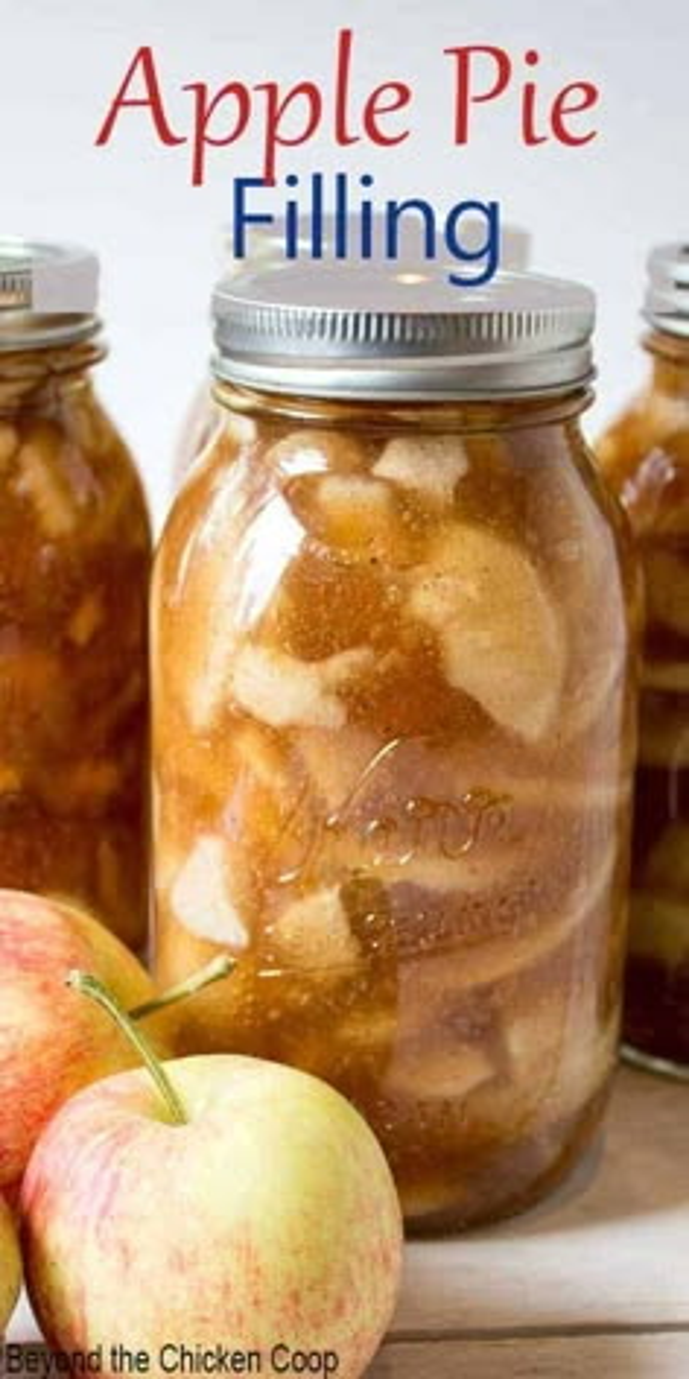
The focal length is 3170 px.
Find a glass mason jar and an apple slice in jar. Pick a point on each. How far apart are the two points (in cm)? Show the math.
Glass mason jar: at (407, 723), depth ~ 59.0 cm
Apple slice in jar: at (494, 626), depth ~ 58.8 cm
Offset in the image plane ~ 2.4 cm
Depth offset = 59.0 - 58.8 = 0.2 cm
Distance = sqrt(offset in the image plane**2 + depth offset**2) = sqrt(2.4**2 + 0.2**2) = 2.4 cm
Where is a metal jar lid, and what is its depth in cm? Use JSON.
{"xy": [401, 331], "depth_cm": 57.9}
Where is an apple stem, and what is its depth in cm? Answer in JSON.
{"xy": [132, 1035], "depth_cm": 56.2}
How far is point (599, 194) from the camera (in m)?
0.86
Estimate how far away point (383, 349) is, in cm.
58.0
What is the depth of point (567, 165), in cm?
85.8
